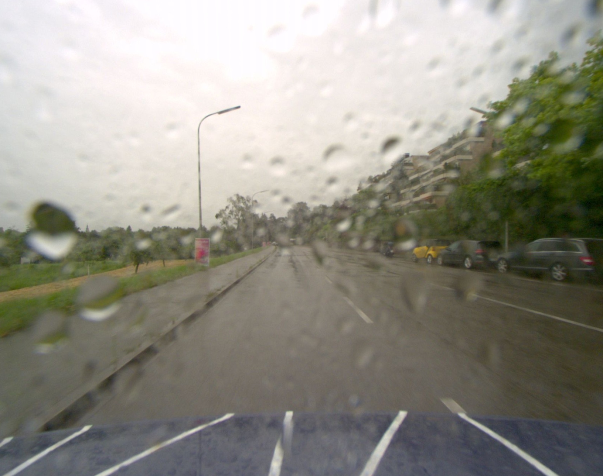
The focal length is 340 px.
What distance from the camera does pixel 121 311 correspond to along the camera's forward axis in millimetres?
7522

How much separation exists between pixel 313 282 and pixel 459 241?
15.8 meters

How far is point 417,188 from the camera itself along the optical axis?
61249mm

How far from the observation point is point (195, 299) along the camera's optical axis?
9.23 m

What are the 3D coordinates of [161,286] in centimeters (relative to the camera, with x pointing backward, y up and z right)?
(-1134, -166, -481)

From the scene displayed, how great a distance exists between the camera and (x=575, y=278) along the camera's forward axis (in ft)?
35.9

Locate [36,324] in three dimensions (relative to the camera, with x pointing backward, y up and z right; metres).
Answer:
(-5.79, -1.54, -4.72)

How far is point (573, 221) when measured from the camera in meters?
18.5

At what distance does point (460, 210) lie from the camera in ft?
75.9

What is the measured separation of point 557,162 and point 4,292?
42.1 m

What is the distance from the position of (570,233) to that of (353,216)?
3846 cm

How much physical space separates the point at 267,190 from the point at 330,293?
3868 centimetres

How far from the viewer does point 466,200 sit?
879 inches

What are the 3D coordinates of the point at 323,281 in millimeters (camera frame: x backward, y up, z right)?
(-13240, -1719, 839)

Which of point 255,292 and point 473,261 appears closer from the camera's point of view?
point 255,292

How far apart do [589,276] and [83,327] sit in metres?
13.7

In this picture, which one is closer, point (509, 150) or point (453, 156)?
point (509, 150)

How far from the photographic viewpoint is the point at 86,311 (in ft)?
23.3

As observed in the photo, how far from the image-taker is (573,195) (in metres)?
16.5

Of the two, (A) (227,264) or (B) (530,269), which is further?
(A) (227,264)

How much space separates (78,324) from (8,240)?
17.1m

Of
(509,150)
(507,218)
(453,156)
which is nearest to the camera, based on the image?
(509,150)

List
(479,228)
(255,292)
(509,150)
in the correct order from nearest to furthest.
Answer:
(255,292)
(509,150)
(479,228)
